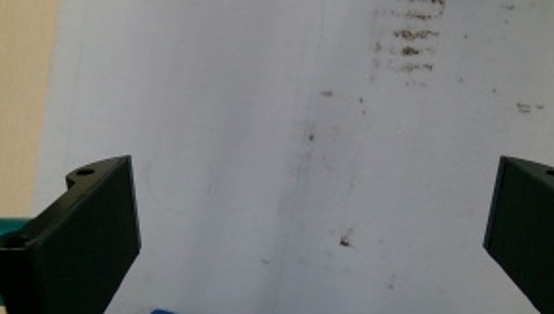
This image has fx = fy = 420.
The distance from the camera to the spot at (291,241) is 11.6 inches.
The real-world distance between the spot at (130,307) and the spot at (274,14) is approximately 9.5 inches.
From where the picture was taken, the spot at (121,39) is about 12.3 inches away.
